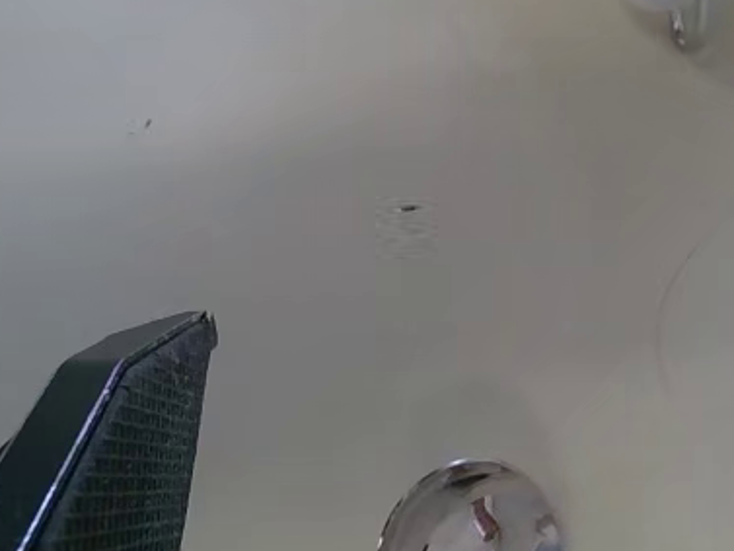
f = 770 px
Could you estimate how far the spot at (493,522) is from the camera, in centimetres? It's about 17.5cm away.
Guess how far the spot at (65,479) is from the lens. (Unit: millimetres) Its depth is about 62mm.
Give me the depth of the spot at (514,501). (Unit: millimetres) Roughly 176mm.
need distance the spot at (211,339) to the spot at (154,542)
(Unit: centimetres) It comes to 3.2cm.
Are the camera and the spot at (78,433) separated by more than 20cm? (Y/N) N
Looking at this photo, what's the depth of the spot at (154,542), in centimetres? That's 7.9cm.
